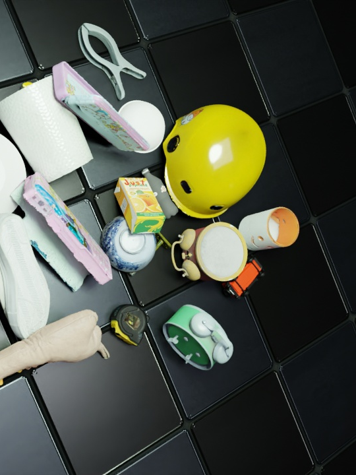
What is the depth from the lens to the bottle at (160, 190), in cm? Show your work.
Edge pixels: (147, 169), (173, 216)
Actual size parallel to the image plane ≈ 10.9 cm
Size in the image = √((173 − 147)² + (216 − 169)²) = 54 px
Focal length ≈ 600 px
Distance from the camera = focal length × actual size / size in the image = 600 × 10.9 / 54 = 121.1 cm
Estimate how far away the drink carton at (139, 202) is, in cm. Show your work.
Edge pixels: (127, 177), (151, 233)
Actual size parallel to the image plane ≈ 11.7 cm
Size in the image = √((151 − 127)² + (233 − 177)²) = 61 px
Distance from the camera = focal length × actual size / size in the image = 600 × 11.7 / 61 = 115.1 cm
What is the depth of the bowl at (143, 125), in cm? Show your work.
Edge pixels: (132, 100), (152, 151)
Actual size parallel to the image plane ≈ 11.1 cm
Size in the image = √((152 − 132)² + (151 − 100)²) = 55 px
Distance from the camera = focal length × actual size / size in the image = 600 × 11.1 / 55 = 121.1 cm
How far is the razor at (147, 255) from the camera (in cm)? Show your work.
Edge pixels: (123, 271), (170, 244)
Actual size parallel to the image plane ≈ 10.9 cm
Size in the image = √((170 − 123)² + (271 − 244)²) = 54 px
Distance from the camera = focal length × actual size / size in the image = 600 × 10.9 / 54 = 121.1 cm
